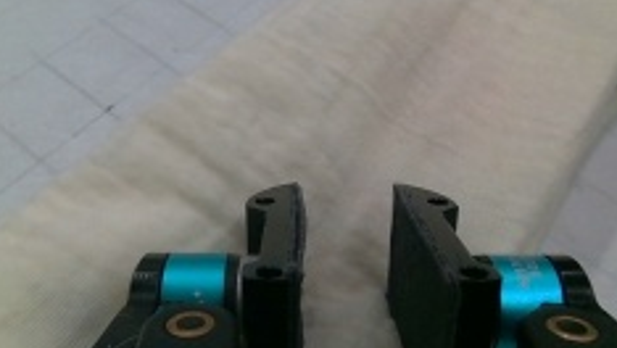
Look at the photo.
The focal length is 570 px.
Is the separation between the spot at pixel [515, 127] and the camera under 0.09 m? Return a boolean.
False
distance from camera to the cloth at pixel [417, 90]?
0.142 m
What's the straight distance from the cloth at pixel [417, 90] over to the spot at pixel [578, 114]?
0.043 m
